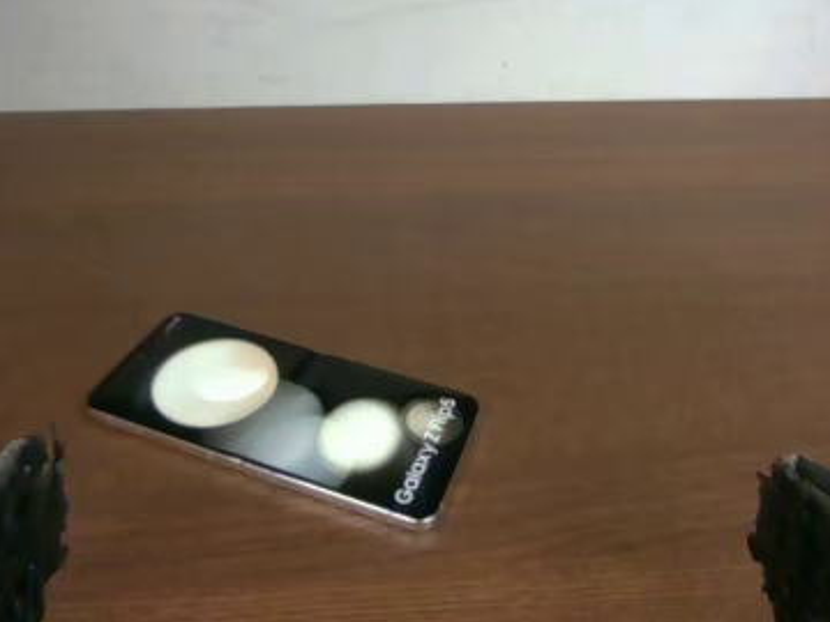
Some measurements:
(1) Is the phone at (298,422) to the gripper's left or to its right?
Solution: The phone at (298,422)? left.
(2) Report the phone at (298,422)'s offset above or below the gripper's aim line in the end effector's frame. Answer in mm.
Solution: Go 143 mm down.
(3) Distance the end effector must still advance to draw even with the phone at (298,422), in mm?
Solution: About 180 mm along the axis.
